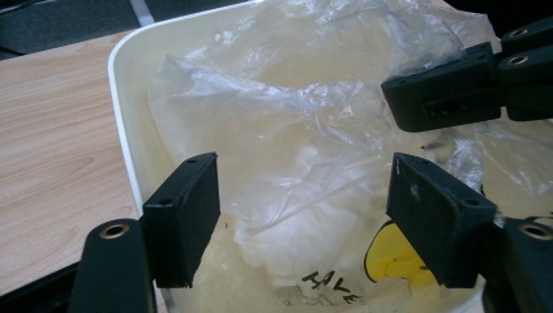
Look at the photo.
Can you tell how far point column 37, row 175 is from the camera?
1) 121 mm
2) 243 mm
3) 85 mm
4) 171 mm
2
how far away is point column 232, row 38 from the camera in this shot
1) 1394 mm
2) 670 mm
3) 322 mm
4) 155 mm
4
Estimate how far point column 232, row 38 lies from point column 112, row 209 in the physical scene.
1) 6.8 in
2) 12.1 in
1
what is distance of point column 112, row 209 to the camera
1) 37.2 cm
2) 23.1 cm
2
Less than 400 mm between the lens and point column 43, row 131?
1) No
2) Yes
2
